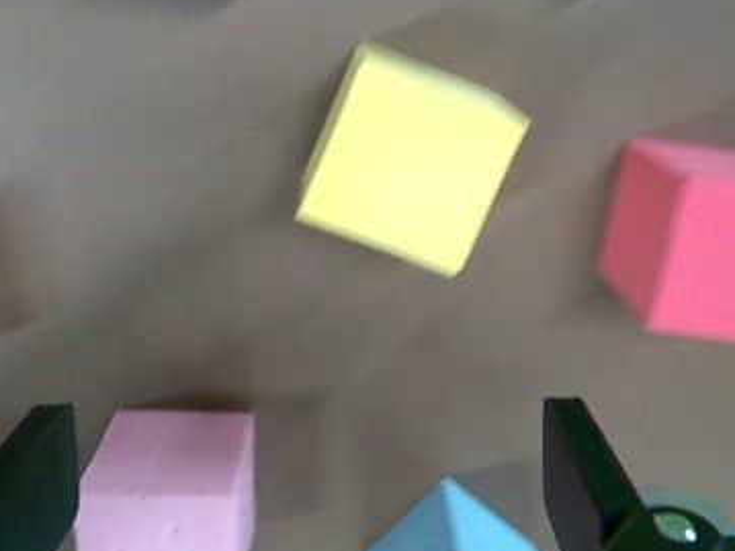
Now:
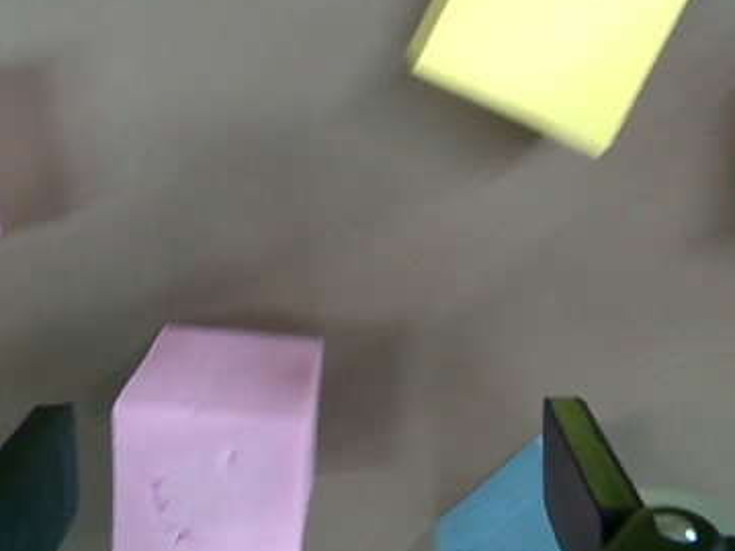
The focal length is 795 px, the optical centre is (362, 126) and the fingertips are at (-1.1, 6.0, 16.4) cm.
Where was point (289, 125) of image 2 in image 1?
[208, 242]
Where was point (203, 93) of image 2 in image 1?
[133, 218]
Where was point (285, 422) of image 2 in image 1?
[217, 499]
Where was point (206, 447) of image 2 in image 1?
[153, 523]
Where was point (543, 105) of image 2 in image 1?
[404, 242]
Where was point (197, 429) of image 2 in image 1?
[144, 509]
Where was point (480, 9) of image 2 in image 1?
[346, 168]
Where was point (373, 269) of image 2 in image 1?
[291, 352]
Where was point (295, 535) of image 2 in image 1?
out of view
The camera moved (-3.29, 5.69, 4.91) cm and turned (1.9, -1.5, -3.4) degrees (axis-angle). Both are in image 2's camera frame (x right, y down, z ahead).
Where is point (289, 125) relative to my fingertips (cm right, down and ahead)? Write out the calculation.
Same point in image 1: (208, 242)
Lens distortion: small
Corrected for the turn = (208, 242) rotated by (-1.9, 1.5, 3.4) degrees = (221, 260)
Disparity in y = 260 - 125 = 135 px
Pixels from centre = 260 - 126 = 134 px
Depth = (focal length * move down - pixels from centre * move ahead) / disparity = (795 * 5.69 - 134 * 4.91) / 135 = (4523.55 - 657.94) / 135 = 3865.61 / 135 = 28.6 cm
Right of the camera = (x - centre x) * depth / focal length = (289 - 362) * 28.6 / 795 = -2.6 cm
Down from the camera = (y - centre y) * depth / focal length = (125 - 126) * 28.6 / 795 = 0.0 cm
From the fingertips = (right, down, depth) - fingertips = (-2.6, 0.0, 28.6) - (-1.1, 6.0, 16.4) = (-1.5, -6.0, 12.2) cm
If I closed now, would that point be between the fingertips? no
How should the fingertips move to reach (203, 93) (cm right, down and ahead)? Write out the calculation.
Same point in image 1: (133, 218)
Lens distortion: small
Corrected for the turn = (133, 218) rotated by (-1.9, 1.5, 3.4) degrees = (149, 231)
Disparity in y = 231 - 93 = 138 px
Pixels from centre = 231 - 126 = 105 px
Depth = (focal length * move down - pixels from centre * move ahead) / disparity = (795 * 5.69 - 105 * 4.91) / 138 = (4523.55 - 515.55) / 138 = 4008 / 138 = 29.0 cm
Right of the camera = (x - centre x) * depth / focal length = (203 - 362) * 29.0 / 795 = -5.8 cm
Down from the camera = (y - centre y) * depth / focal length = (93 - 126) * 29.0 / 795 = -1.2 cm
From the fingertips = (right, down, depth) - fingertips = (-5.8, -1.2, 29.0) - (-1.1, 6.0, 16.4) = (-4.7, -7.2, 12.6) cm
If I closed now, would that point be between the fingertips? no
